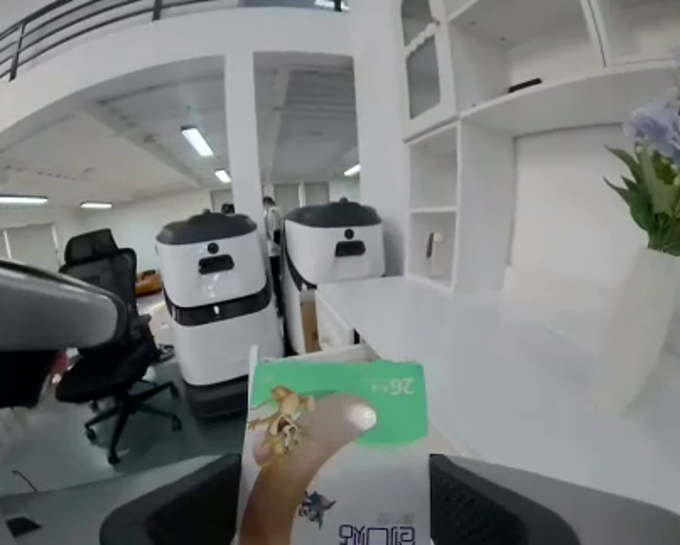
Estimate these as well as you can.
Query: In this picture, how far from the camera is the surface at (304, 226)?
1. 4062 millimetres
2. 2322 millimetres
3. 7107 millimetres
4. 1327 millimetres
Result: 4
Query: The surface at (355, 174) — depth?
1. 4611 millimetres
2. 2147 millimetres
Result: 1
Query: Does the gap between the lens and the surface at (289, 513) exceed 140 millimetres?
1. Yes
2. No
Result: 2
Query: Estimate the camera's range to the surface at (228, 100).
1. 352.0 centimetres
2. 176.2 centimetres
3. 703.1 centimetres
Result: 2
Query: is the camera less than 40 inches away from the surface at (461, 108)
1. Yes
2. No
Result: 1
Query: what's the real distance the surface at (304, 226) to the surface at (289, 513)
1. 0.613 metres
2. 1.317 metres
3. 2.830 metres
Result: 2
